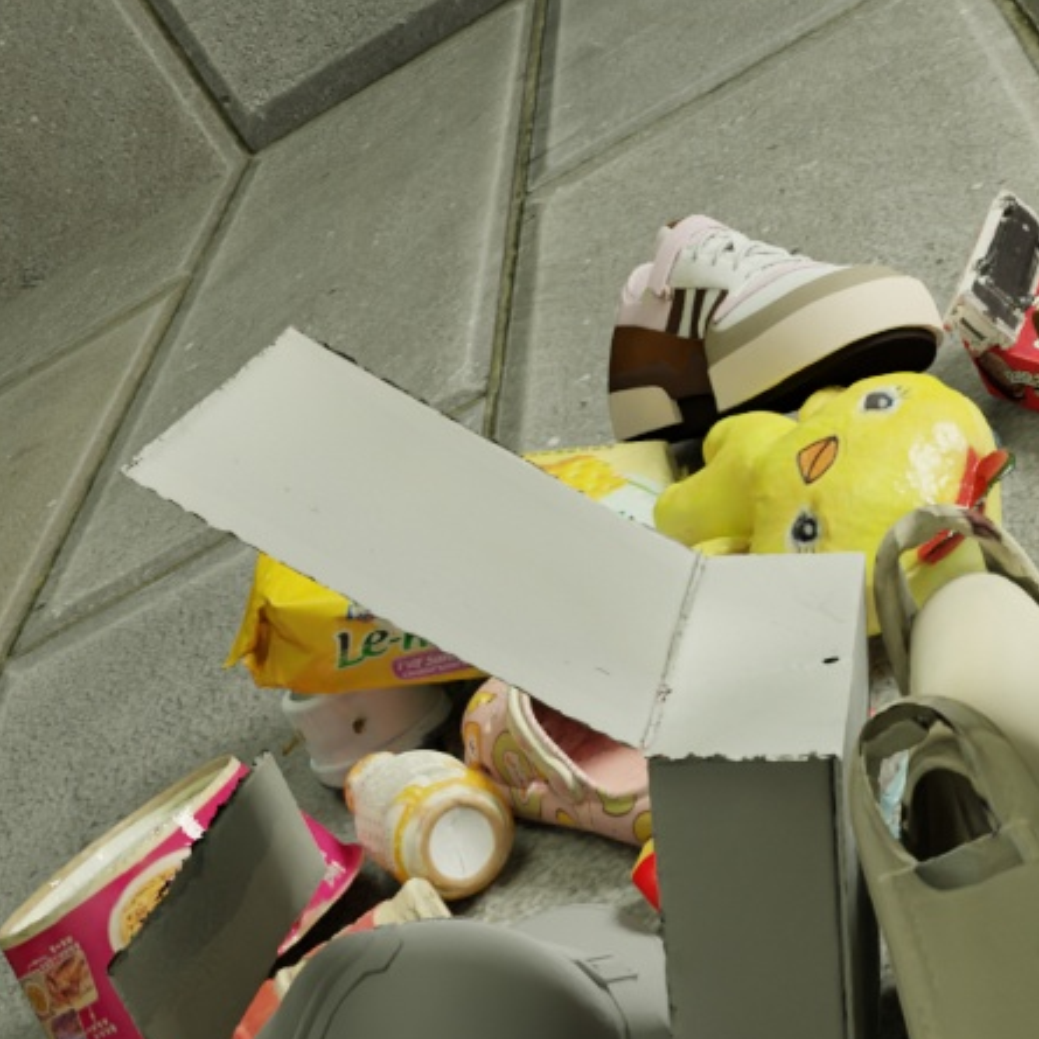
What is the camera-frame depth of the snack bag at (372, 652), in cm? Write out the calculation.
Edges: (227, 653), (668, 486)
Real span parallel to the image plane ~ 24.3 cm
Span in the image = sqrt((668 - 227)**2 + (653 - 486)**2) = 472 px
Focal length ~ 2140 px
Depth = focal length * real span / span in the image = 2140 * 24.3 / 472 = 110.2 cm
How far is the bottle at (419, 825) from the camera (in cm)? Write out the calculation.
Edges: (352, 827), (515, 827)
Real span parallel to the image plane ~ 7.7 cm
Span in the image = 515 - 352 = 163 px
Depth = focal length * real span / span in the image = 2140 * 7.7 / 163 = 101.1 cm
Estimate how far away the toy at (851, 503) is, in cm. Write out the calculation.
Edges: (655, 503), (996, 503)
Real span parallel to the image plane ~ 15.6 cm
Span in the image = 996 - 655 = 341 px
Depth = focal length * real span / span in the image = 2140 * 15.6 / 341 = 97.9 cm
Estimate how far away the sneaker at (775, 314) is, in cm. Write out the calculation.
Edges: (608, 398), (936, 301)
Real span parallel to the image plane ~ 18.0 cm
Span in the image = sqrt((936 - 608)**2 + (398 - 301)**2) = 342 px
Depth = focal length * real span / span in the image = 2140 * 18.0 / 342 = 112.6 cm
